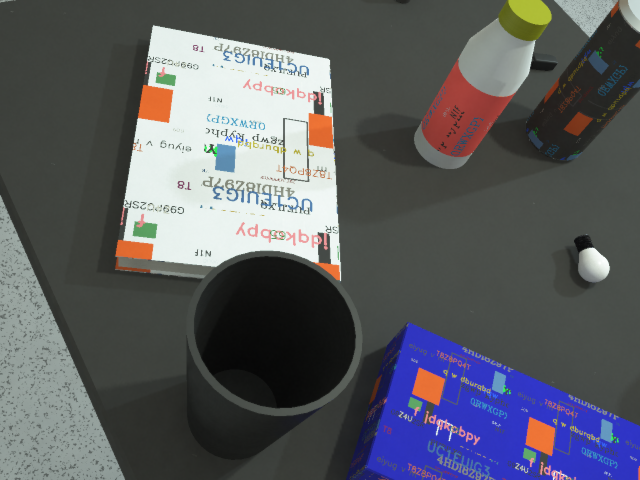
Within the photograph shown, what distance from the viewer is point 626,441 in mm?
379

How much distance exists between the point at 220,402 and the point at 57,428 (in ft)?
2.603

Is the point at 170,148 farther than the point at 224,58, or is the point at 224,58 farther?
the point at 224,58

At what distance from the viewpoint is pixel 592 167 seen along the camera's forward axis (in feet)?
1.826

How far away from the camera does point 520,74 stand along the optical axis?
434 mm

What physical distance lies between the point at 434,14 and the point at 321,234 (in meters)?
0.300

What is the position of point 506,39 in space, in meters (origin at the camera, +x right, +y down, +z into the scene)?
(0.119, -0.128, 0.419)

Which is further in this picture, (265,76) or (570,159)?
(570,159)

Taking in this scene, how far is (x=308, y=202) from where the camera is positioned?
43.5cm

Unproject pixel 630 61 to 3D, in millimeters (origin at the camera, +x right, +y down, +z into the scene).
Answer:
(217, -125, 458)

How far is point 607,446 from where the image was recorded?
374 millimetres

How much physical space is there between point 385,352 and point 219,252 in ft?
0.392

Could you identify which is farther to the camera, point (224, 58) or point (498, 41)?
point (224, 58)

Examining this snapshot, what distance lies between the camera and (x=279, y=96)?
480mm

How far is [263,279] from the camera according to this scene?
1.000 feet

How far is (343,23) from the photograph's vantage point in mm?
570

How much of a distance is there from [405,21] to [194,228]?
0.313m
